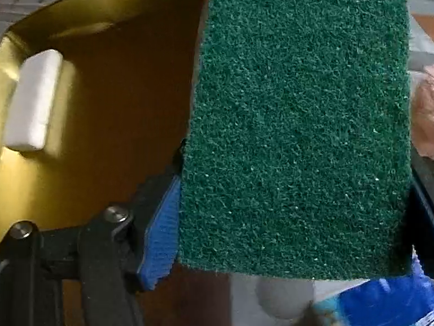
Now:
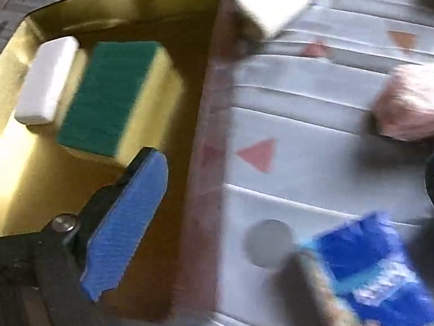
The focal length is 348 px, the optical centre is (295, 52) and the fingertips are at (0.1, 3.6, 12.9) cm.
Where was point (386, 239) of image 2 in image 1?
[421, 296]
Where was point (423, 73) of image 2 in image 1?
out of view
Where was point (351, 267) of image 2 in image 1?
out of view
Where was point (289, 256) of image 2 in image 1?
[308, 313]
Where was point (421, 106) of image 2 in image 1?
out of view
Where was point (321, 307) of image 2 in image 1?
out of view
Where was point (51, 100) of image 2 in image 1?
[39, 124]
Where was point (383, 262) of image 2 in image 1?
[416, 321]
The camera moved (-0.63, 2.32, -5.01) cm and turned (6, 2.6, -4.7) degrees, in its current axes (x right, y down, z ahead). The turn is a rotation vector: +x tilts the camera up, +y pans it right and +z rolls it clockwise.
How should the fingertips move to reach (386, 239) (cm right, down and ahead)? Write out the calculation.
In image 1: (421, 296)
Lens distortion: too large to triangulate
Estimated depth ≈ 15.6 cm
Right of the camera ≈ 4.7 cm
Down from the camera ≈ 9.6 cm
From the fingertips = (right, down, depth) − fingertips = (4.7, 9.6, 15.6) − (0.1, 3.6, 12.9) = (4.6, 6.0, 2.7) cm
Between the fingers? no
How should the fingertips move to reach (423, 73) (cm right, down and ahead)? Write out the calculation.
In image 1: out of view, so can't triangulate
Estimated depth ≈ 21.3 cm
Right of the camera ≈ 8.3 cm
Down from the camera ≈ 1.3 cm
From the fingertips = (right, down, depth) − fingertips = (8.3, 1.3, 21.3) − (0.1, 3.6, 12.9) = (8.2, -2.3, 8.4) cm
Between the fingers? no
